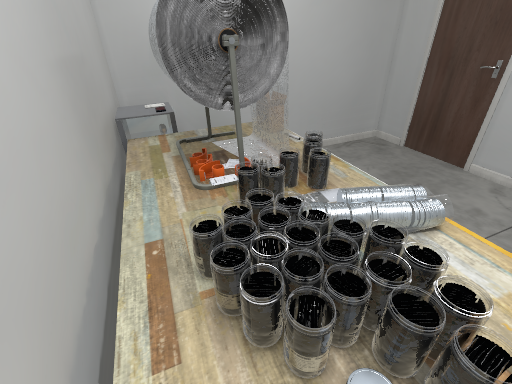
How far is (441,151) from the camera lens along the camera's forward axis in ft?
9.945

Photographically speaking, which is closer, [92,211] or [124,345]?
[124,345]

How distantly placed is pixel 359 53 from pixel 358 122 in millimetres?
886

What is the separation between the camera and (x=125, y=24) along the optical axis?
2175mm

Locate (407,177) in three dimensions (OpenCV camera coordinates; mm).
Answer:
(1610, -154, 2734)

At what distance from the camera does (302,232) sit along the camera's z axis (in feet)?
2.082

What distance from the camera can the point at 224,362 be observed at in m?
0.514

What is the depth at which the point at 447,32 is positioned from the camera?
8.873ft

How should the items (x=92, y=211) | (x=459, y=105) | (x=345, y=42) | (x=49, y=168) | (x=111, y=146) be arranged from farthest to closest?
(x=345, y=42) > (x=459, y=105) > (x=111, y=146) > (x=92, y=211) > (x=49, y=168)

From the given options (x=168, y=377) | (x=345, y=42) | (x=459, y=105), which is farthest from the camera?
(x=345, y=42)

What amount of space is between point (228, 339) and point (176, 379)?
4.67 inches

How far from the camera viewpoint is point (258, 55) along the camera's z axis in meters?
1.014

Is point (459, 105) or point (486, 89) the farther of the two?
point (459, 105)

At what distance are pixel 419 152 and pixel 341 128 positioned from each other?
1.021m

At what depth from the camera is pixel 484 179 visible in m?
2.649

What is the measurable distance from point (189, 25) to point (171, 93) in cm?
182.5

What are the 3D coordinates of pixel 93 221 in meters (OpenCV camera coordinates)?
(-0.530, 0.096, 0.838)

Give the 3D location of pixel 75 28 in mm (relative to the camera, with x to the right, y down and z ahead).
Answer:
(-886, -803, 1263)

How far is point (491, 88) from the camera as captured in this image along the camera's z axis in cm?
246.5

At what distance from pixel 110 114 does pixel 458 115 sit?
3.350 meters

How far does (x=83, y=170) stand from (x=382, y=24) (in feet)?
11.846

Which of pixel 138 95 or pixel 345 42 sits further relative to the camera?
pixel 345 42

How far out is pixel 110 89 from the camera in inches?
79.86
